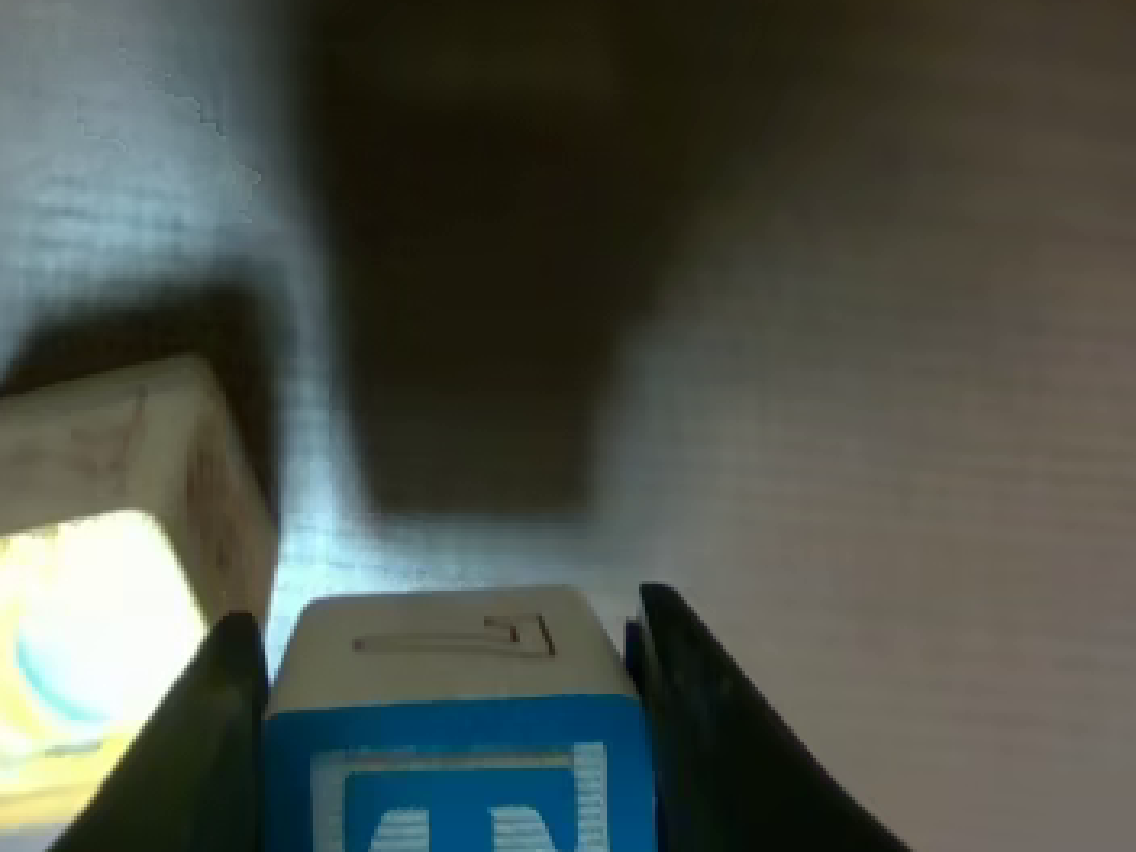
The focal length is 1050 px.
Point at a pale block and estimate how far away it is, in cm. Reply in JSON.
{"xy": [456, 776], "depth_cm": 7.4}
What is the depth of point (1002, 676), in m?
0.14
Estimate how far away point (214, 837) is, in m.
0.07
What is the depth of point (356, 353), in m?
0.12
